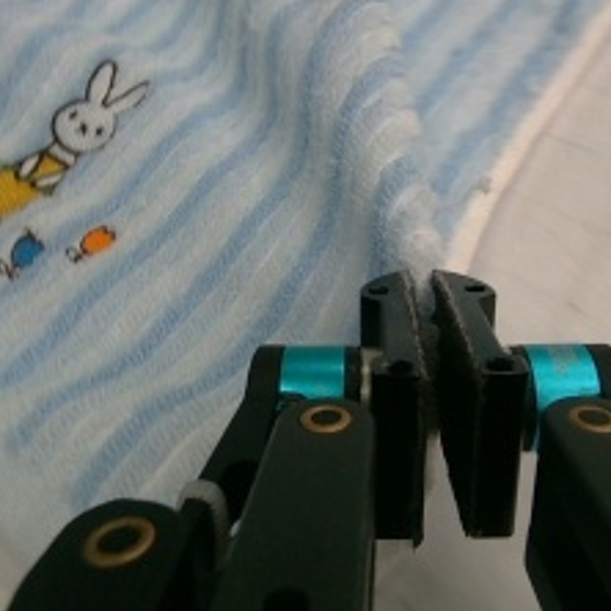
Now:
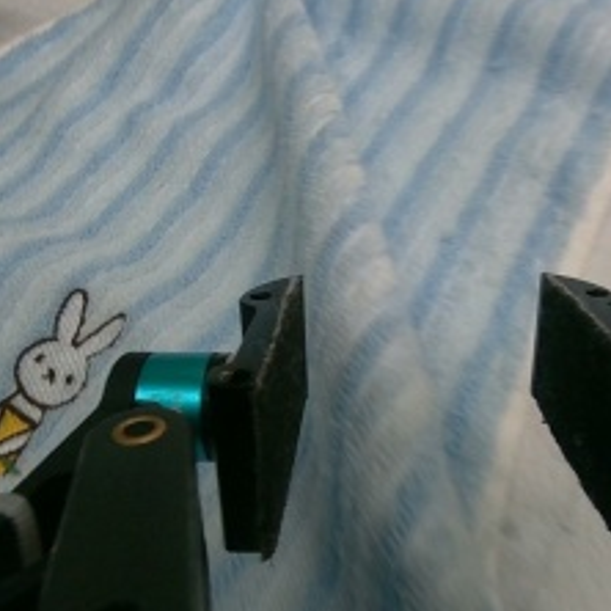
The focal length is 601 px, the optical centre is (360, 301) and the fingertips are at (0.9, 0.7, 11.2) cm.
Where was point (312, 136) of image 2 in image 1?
out of view
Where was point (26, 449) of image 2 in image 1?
[61, 183]
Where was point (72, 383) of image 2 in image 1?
[102, 134]
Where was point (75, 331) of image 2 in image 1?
[105, 94]
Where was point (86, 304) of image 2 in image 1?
[115, 72]
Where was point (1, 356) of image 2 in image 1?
[40, 112]
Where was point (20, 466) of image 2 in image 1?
[58, 195]
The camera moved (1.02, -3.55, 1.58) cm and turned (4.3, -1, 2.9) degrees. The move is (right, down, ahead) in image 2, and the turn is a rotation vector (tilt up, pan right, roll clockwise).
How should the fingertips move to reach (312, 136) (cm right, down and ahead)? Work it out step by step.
In image 1: out of view, so can't triangulate
Estimated depth ≈ 17.8 cm
Right of the camera = (x - centre x) × depth / focal length = (312 - 360) × 17.8 / 601 = -1.4 cm
Down from the camera = (y - centre y) × depth / focal length = (136 - 301) × 17.8 / 601 = -4.9 cm
From the fingertips = (right, down, depth) - fingertips = (-1.4, -4.9, 17.8) - (0.9, 0.7, 11.2) = (-2.3, -5.6, 6.6) cm
Between the fingers? no
